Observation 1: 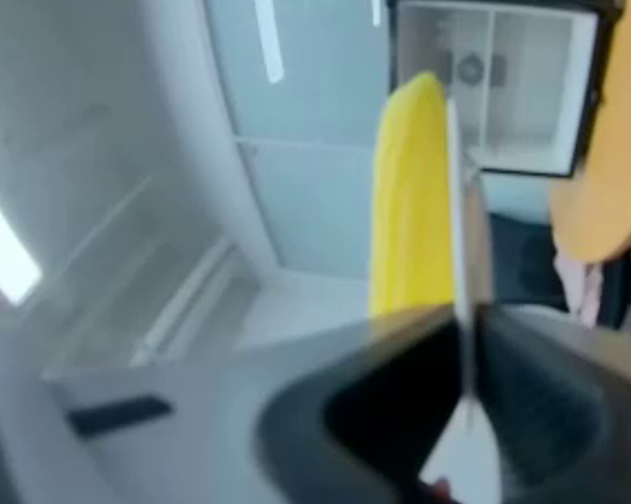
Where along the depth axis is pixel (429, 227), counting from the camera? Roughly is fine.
I'd estimate 13 centimeters.
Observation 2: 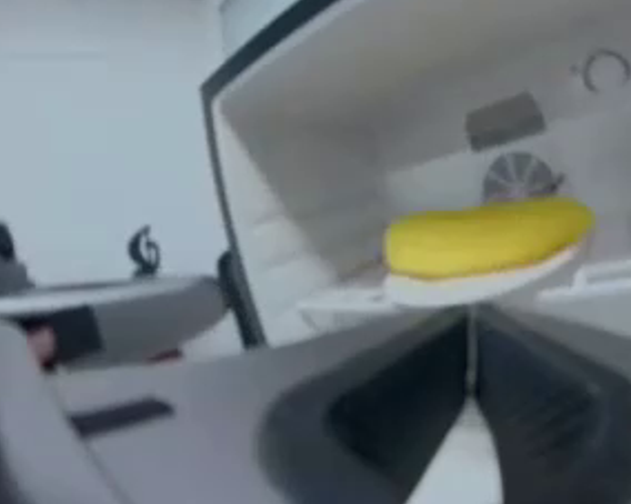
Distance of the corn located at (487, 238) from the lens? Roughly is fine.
Looks like 19 centimeters.
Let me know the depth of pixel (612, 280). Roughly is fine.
13 centimeters, roughly.
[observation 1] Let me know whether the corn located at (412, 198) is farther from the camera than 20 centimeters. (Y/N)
N
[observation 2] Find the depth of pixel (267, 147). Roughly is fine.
Around 32 centimeters.
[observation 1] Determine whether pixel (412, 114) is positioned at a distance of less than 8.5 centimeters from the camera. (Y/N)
N
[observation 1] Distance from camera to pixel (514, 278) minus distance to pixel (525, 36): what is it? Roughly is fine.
Around 90 centimeters deeper.
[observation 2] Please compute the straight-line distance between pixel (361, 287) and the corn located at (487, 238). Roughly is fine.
Straight line: 15 centimeters.
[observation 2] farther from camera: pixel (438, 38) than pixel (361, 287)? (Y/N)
N
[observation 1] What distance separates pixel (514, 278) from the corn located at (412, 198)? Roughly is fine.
It comes to 164 centimeters.
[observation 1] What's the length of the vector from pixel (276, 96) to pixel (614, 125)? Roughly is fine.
About 153 centimeters.
